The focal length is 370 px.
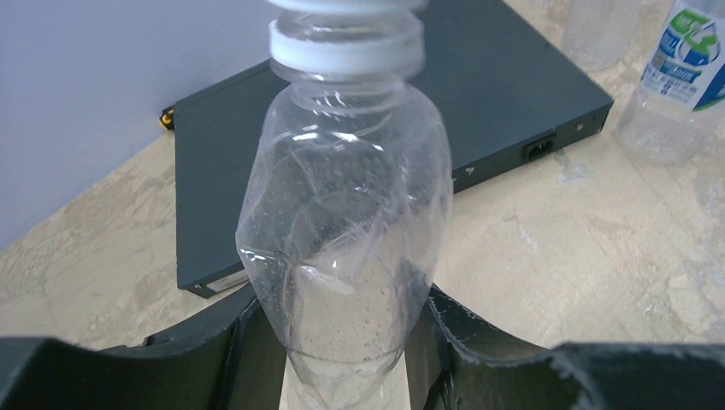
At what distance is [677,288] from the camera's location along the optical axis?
0.28m

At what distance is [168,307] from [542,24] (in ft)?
1.84

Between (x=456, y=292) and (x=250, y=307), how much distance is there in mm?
260

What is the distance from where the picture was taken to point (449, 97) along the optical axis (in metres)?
0.38

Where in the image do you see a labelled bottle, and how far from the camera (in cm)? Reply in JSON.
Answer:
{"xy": [680, 81], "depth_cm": 26.7}

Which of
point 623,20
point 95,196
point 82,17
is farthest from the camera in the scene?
point 95,196

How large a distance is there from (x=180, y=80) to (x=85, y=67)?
0.11 meters

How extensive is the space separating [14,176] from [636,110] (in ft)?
2.33

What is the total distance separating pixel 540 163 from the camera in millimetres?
368

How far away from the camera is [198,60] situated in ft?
1.72

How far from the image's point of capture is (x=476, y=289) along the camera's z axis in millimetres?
323

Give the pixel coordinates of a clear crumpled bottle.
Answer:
(342,214)

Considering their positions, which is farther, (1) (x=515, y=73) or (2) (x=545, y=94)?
(1) (x=515, y=73)

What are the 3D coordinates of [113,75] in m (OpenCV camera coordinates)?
(-0.328, -0.169, 0.472)

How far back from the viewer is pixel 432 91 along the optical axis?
15.53 inches

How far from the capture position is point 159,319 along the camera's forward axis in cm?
38.9

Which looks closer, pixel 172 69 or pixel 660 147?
pixel 660 147

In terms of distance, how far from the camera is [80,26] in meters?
0.42

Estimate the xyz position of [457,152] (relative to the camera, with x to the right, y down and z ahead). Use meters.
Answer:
(0.085, -0.051, 0.346)
